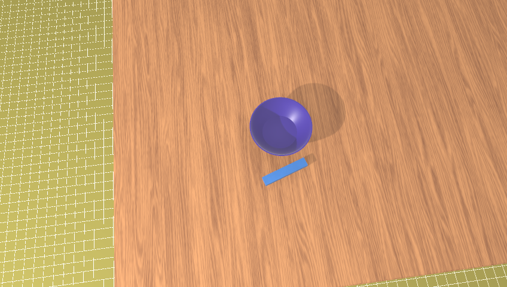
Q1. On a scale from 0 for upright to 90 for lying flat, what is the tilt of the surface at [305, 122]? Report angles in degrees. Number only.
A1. 34

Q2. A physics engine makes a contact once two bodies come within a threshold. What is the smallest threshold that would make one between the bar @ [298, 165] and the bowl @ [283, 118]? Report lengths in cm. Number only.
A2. 1.8

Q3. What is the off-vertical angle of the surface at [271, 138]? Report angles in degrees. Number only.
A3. 90

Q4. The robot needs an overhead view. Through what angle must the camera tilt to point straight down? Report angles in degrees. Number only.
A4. 18

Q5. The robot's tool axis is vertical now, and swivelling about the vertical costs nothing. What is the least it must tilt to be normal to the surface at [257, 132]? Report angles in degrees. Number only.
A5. 52

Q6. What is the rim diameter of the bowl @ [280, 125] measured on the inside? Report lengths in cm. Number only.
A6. 9.5

